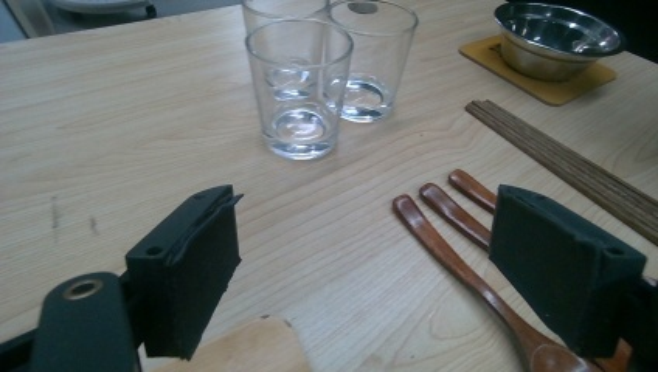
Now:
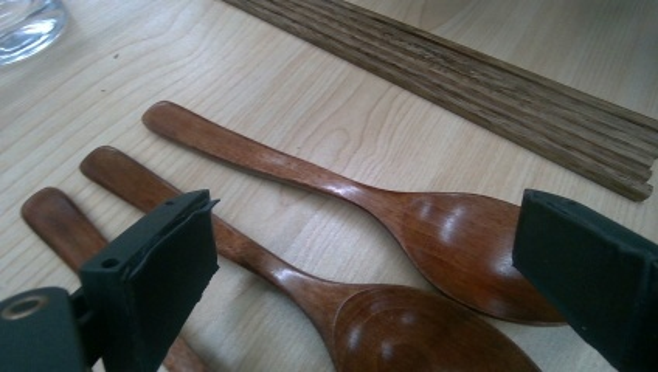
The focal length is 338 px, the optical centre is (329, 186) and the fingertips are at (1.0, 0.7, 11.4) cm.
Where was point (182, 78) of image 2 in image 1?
[461, 159]
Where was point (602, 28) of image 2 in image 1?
out of view
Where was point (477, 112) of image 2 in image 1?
out of view
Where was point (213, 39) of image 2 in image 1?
[477, 142]
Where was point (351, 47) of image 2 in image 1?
[570, 174]
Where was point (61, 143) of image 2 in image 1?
[398, 173]
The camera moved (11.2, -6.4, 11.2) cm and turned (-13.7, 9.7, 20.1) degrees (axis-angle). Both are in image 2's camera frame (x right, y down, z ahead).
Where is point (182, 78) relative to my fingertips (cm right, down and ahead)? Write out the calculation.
In image 1: (461, 159)
Lens distortion: small
Without the rotation = (461, 159) rotated by (13.7, -9.7, -20.1) degrees = (374, 44)
Disparity in x = 374 - 182 = 192 px
Pixels from centre = 374 - 329 = 45 px
Depth = (focal length * move right - pixels from centre * move ahead) / disparity = (338 * 11.2 - 45 * 11.2) / 192 = (3785.6 - 504) / 192 = 3281.6 / 192 = 17.1 cm
Right of the camera = (x - centre x) * depth / focal length = (182 - 329) * 17.1 / 338 = -7.4 cm
Down from the camera = (y - centre y) * depth / focal length = (78 - 186) * 17.1 / 338 = -5.5 cm
Offset = (right, down, depth) - fingertips = (-7.4, -5.5, 17.1) - (1.0, 0.7, 11.4) = (-8.4, -6.2, 5.7) cm
Between the fingers? no
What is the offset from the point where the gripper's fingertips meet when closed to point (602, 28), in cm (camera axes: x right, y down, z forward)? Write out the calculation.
In image 1: out of view, so can't triangulate
Depth by eye ≈ 18.9 cm
Right of the camera ≈ 15.5 cm
Down from the camera ≈ -8.9 cm
Offset = (right, down, depth) - fingertips = (15.5, -8.9, 18.9) - (1.0, 0.7, 11.4) = (14.5, -9.6, 7.5) cm
Between the fingers? no
